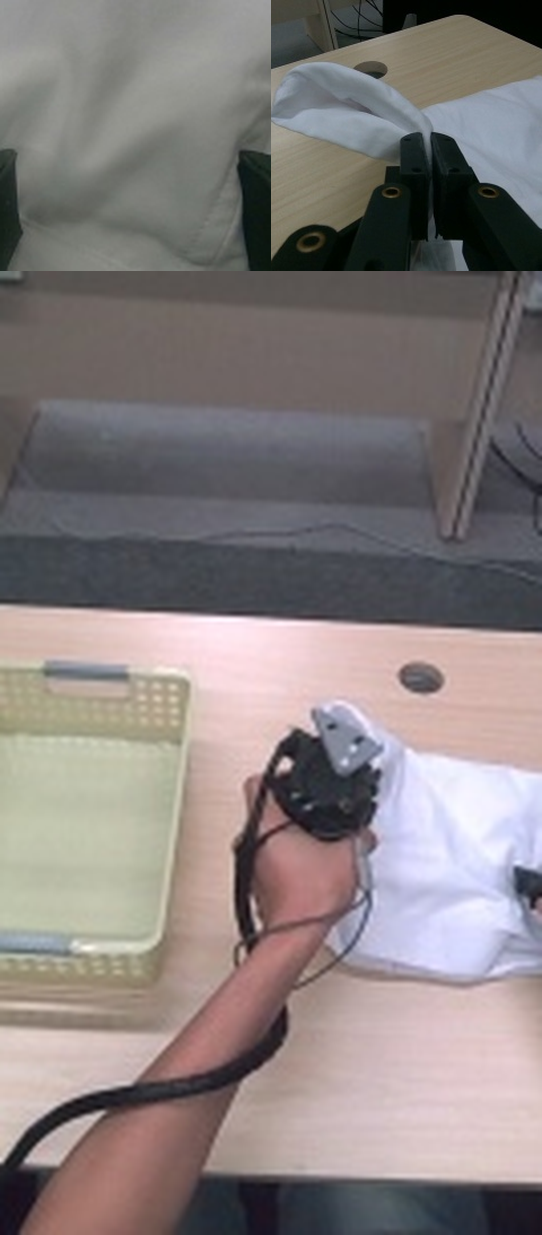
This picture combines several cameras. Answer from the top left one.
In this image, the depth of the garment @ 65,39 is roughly 0.100 metres.
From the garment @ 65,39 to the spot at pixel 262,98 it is 0.047 metres.
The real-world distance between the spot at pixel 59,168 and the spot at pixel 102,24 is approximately 0.037 metres.
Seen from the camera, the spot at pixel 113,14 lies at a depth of 0.102 metres.
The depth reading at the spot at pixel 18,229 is 0.086 metres.
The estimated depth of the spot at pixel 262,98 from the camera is 0.095 metres.
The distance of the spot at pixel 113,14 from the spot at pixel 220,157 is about 0.043 metres.
